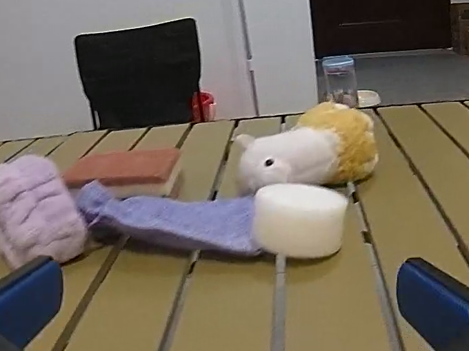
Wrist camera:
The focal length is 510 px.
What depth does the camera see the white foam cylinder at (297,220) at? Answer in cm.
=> About 30.7 cm.
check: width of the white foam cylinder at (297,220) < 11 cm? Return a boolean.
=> True
